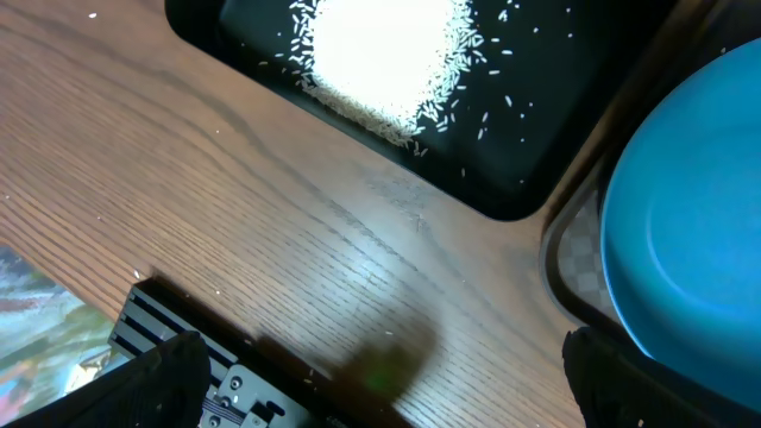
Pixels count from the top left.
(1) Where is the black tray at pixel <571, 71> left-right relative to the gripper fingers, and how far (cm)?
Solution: 11.7 centimeters right.
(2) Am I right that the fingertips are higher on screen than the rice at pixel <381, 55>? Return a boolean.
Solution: False.
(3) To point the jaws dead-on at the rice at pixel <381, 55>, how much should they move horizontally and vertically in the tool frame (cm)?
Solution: 0.1 centimeters left, then 5.4 centimeters up.
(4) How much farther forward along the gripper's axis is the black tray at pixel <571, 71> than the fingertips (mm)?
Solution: 184 millimeters.
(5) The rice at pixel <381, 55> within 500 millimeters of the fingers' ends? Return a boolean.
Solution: True
